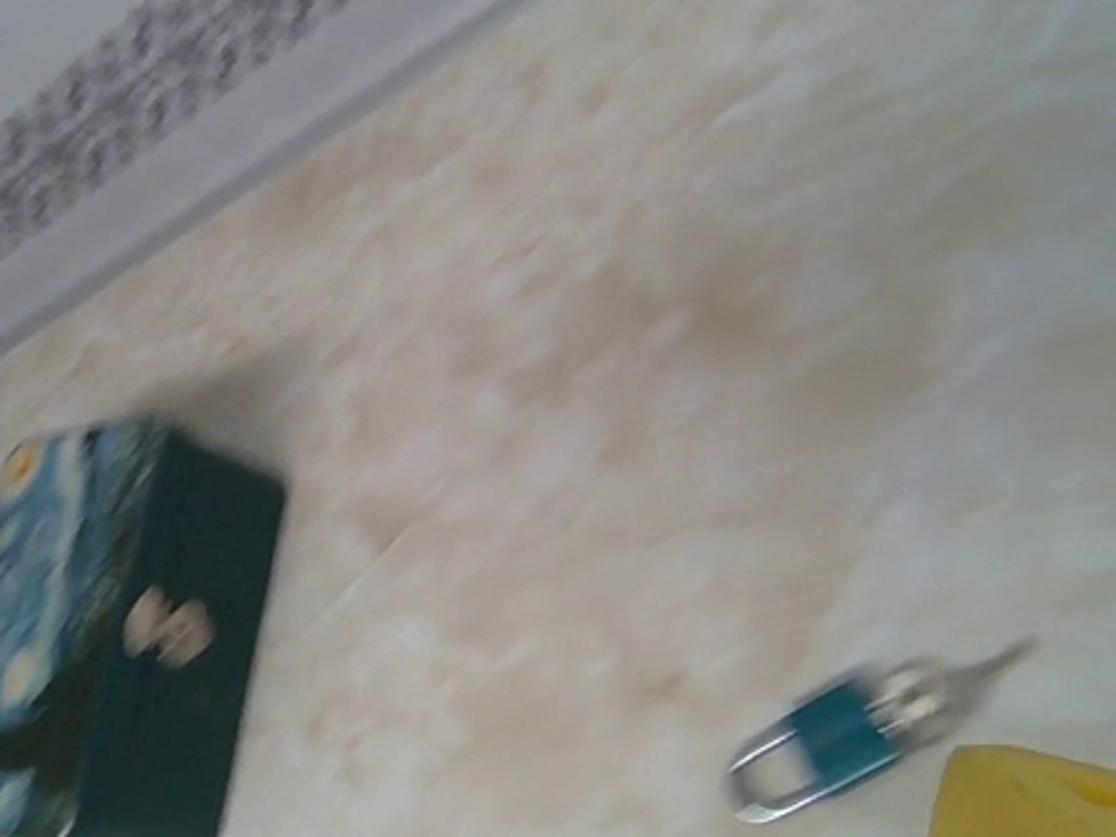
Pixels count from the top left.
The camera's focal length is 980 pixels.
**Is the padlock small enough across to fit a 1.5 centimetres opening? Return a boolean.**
False

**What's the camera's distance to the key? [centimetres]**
26.2 centimetres

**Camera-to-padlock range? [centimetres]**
26.7 centimetres

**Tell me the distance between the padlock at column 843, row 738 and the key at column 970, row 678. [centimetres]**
3.7 centimetres

